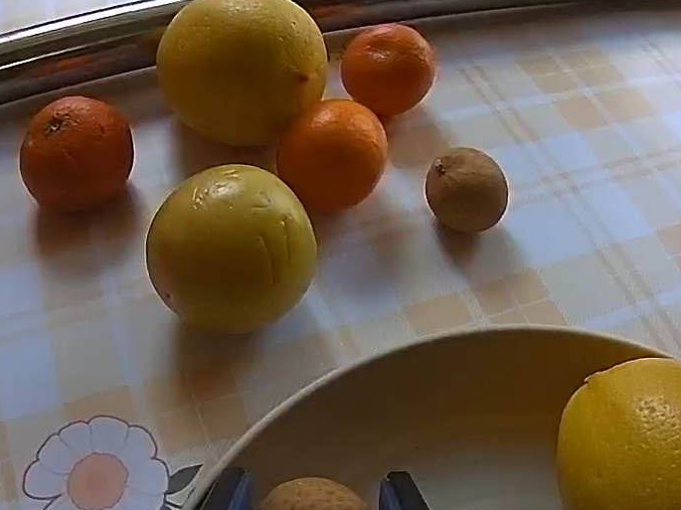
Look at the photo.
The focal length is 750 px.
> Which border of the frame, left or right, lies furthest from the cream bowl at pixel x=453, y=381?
Left
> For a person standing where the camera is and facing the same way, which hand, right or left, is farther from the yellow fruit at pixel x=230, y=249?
Right
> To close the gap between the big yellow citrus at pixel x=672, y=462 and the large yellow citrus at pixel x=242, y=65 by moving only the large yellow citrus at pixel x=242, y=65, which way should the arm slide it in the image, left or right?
Right
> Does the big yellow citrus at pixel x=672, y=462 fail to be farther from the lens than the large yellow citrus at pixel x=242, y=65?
Yes
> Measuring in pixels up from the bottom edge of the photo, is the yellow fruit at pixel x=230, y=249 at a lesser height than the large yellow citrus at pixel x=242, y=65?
Yes
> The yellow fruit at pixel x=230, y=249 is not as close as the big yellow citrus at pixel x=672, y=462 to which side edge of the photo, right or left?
Right
